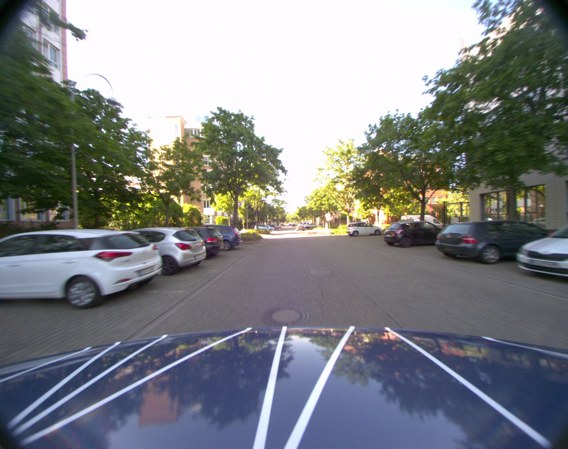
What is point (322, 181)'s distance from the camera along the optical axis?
26.3 metres

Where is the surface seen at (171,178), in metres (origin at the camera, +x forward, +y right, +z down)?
(13.67, -7.82, -3.33)

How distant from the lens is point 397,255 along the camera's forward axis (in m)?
10.00

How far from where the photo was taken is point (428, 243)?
11079 mm

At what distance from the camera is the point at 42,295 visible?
363 cm

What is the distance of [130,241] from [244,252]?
7.47m

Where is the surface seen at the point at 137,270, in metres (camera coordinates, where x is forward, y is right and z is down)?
(4.40, -3.26, 0.97)

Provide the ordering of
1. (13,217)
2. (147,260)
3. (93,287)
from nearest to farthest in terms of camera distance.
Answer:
(93,287) < (147,260) < (13,217)

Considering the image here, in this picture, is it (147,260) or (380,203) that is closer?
(147,260)

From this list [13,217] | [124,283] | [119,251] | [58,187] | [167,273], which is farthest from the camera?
[13,217]

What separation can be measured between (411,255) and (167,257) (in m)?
10.7

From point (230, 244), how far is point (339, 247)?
7374 mm

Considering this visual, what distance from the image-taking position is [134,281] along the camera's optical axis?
14.0 feet

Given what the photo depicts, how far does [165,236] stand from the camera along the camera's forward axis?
247 inches

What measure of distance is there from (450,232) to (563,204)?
1263 centimetres

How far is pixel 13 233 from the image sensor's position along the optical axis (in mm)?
9771

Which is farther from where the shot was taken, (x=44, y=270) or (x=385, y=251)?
(x=385, y=251)

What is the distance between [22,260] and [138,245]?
181cm

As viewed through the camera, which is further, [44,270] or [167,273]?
[167,273]

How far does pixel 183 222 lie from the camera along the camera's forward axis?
3347cm

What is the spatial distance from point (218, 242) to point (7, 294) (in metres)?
6.07

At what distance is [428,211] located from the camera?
49950 millimetres

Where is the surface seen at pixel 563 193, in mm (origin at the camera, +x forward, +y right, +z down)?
(12821, 17884, -2108)
